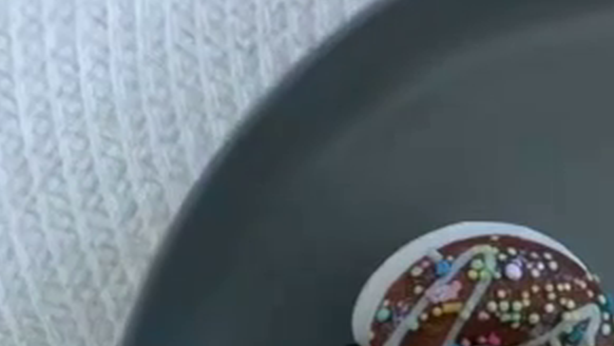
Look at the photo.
Which is further off, the spot at [5, 93] or the brown mini donut at [496, 342]?

The spot at [5, 93]

Does the spot at [319, 266] fall at a range of less than 7.6 cm from the camera? Yes or no?

No

I'd like the distance from the camera to the spot at [330, 214]. A rough figure will do.

13 cm

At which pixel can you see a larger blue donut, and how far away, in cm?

Not in this picture

